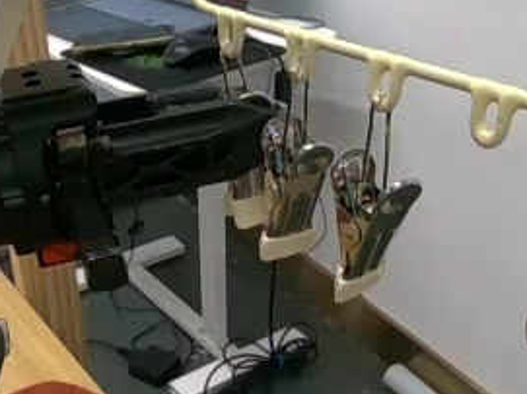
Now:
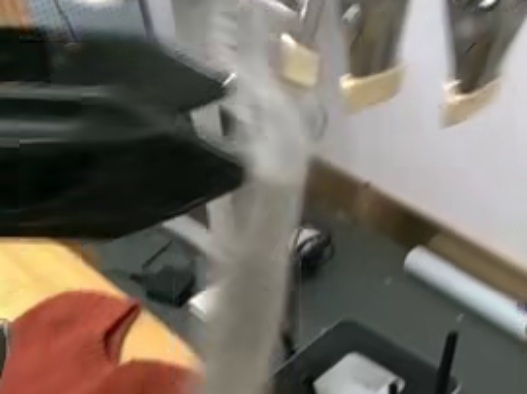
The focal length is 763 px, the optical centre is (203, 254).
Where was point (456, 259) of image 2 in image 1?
[432, 381]
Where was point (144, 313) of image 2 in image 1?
out of view
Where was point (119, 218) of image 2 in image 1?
moved
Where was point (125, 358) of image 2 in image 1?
out of view
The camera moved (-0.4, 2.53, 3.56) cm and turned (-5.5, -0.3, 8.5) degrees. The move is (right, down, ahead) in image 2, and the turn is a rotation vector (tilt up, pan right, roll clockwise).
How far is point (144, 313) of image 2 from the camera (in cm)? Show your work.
Match in image 1: out of view, so can't triangulate
Depth by eye ≈ 42.9 cm
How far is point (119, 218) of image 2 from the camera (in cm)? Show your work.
Match in image 1: it moved, so can't triangulate
Depth by eye ≈ 15.6 cm
